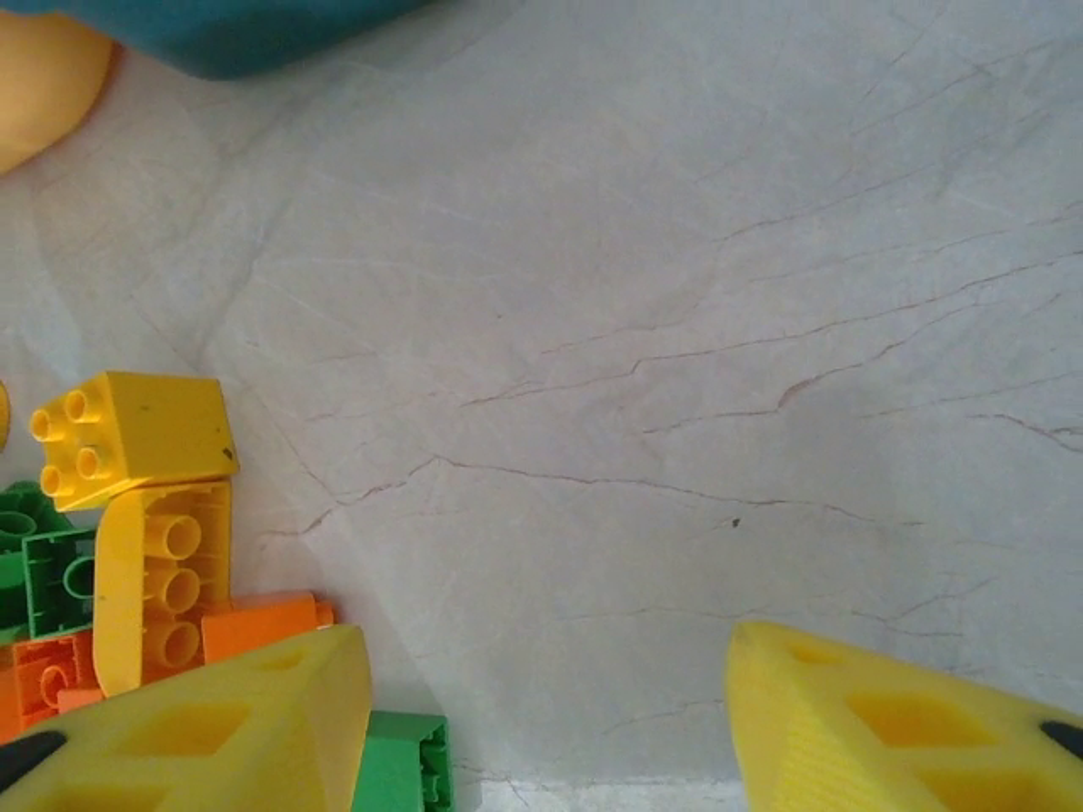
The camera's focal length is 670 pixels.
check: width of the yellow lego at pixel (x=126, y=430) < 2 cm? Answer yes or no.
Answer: No.
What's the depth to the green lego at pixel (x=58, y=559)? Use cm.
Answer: ~20.8 cm.
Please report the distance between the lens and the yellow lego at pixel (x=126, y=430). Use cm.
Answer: ~18.0 cm.
